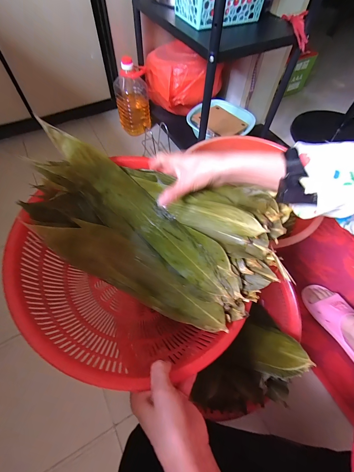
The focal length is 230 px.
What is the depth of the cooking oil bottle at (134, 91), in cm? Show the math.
Edge pixels: (124, 56), (139, 135)
Actual size ≈ 34.4 cm
Size in the image = √((139 − 124)² + (135 − 56)²) = 80 px
Depth = focal length × actual size ÷ size in the image = 230 × 34.4 ÷ 80 = 98.9 cm
